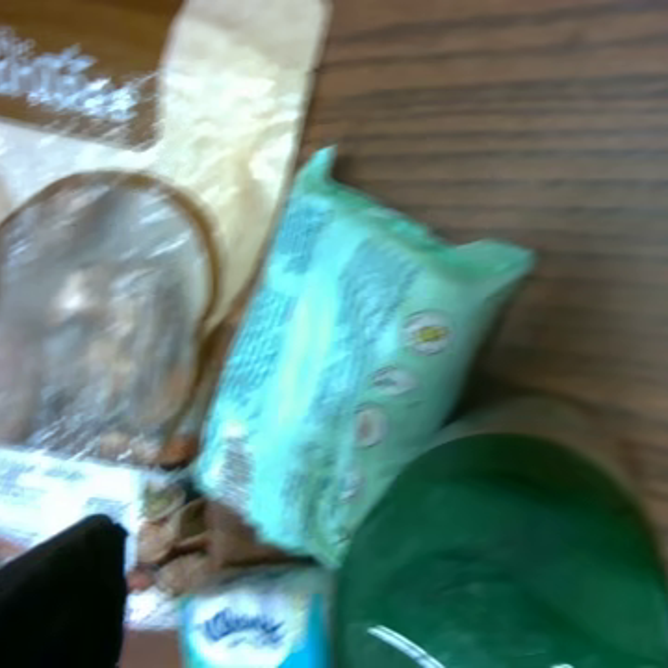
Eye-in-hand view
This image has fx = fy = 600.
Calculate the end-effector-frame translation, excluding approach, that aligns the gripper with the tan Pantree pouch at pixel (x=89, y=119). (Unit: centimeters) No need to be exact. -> left 11 cm; up 5 cm
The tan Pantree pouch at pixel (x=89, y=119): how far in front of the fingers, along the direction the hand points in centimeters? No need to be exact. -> 13 cm
